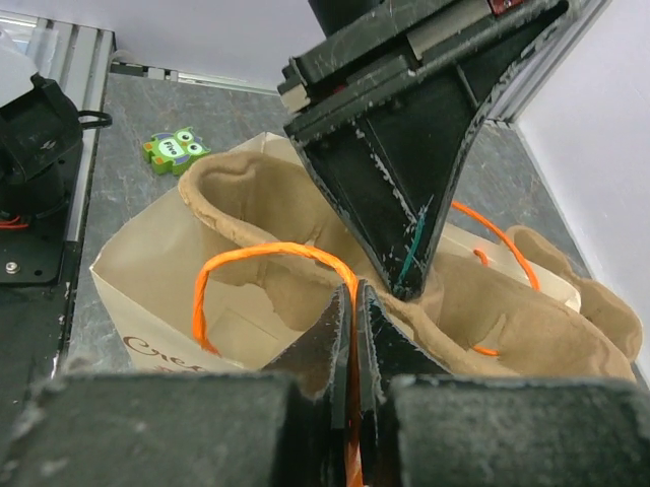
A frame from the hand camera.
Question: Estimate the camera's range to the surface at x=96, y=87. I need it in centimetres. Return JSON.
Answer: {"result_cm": 59.4}

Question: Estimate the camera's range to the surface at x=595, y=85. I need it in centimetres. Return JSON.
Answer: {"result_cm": 69.9}

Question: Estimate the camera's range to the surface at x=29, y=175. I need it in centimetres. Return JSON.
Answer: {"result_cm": 38.4}

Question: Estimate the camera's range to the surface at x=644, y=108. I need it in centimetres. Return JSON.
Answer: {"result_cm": 62.2}

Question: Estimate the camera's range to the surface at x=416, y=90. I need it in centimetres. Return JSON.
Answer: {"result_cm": 14.7}

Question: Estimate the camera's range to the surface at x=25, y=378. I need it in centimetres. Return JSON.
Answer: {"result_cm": 39.1}

